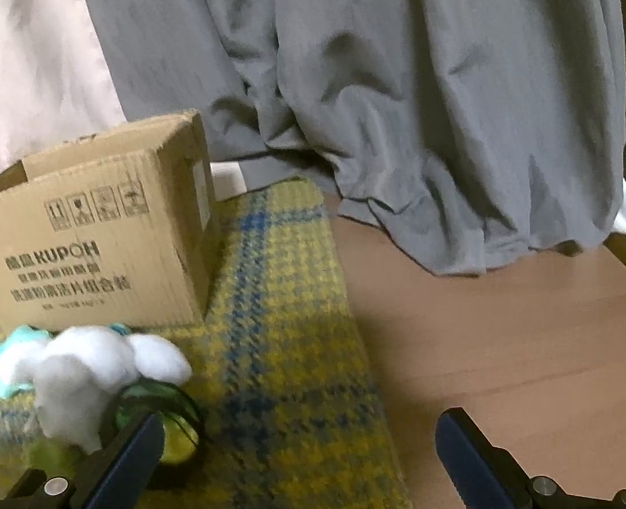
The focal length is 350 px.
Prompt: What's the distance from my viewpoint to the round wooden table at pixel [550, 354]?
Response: 24.8 cm

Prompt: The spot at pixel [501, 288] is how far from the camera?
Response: 32.2 cm

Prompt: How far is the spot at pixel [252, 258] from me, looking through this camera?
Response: 36.1 cm

